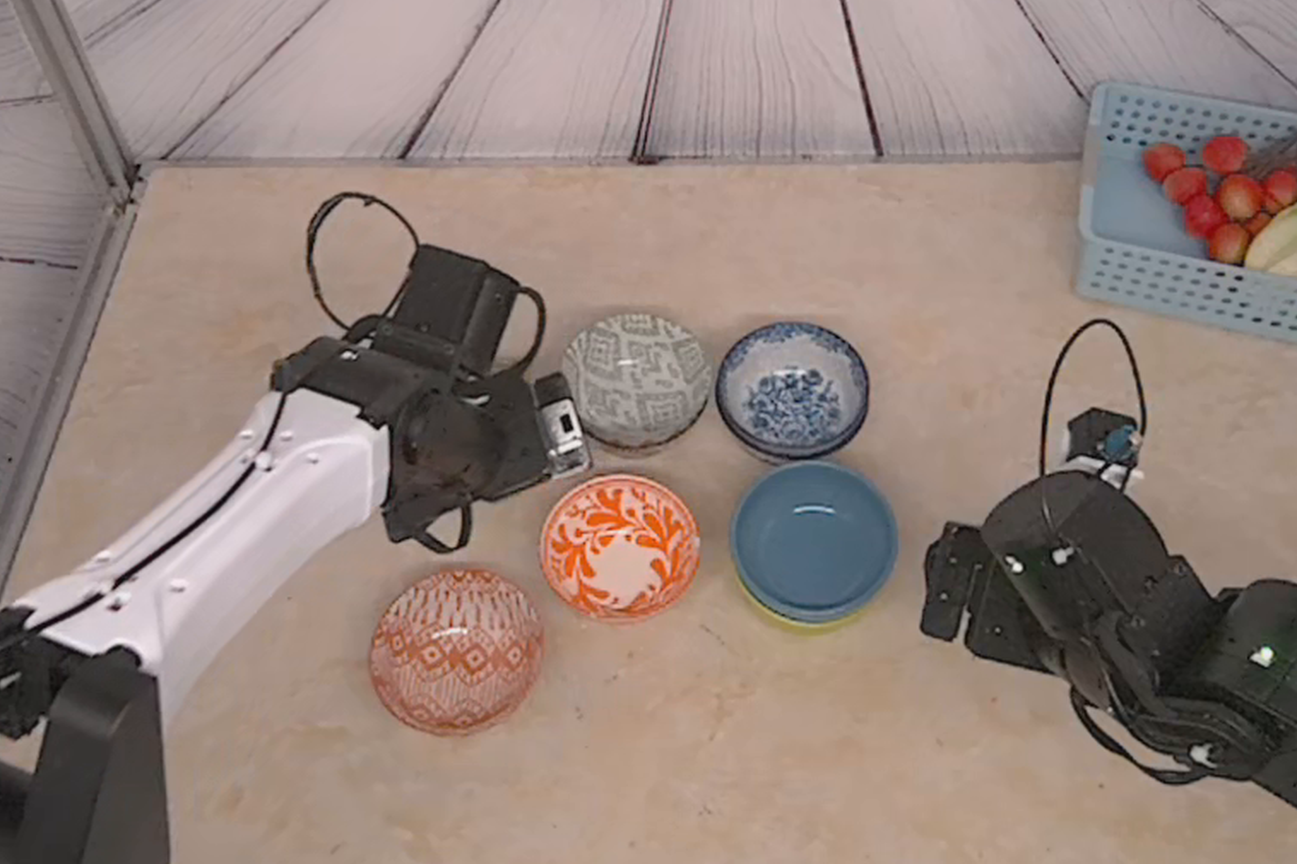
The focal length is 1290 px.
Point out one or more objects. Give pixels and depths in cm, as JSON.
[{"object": "plain blue bowl", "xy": [810, 541], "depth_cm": 92.6}, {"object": "lime green bowl", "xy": [743, 585], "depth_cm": 89.8}, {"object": "blue floral bowl", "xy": [789, 390], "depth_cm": 103.7}]
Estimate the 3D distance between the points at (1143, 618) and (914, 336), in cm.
53.4
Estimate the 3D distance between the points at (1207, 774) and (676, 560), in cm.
44.6
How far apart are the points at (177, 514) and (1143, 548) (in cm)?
42.3
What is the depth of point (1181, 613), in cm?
59.1
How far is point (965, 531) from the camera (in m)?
0.722
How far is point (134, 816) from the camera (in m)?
0.453
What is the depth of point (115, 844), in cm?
44.5
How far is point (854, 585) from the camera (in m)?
0.913
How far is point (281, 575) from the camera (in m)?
0.554
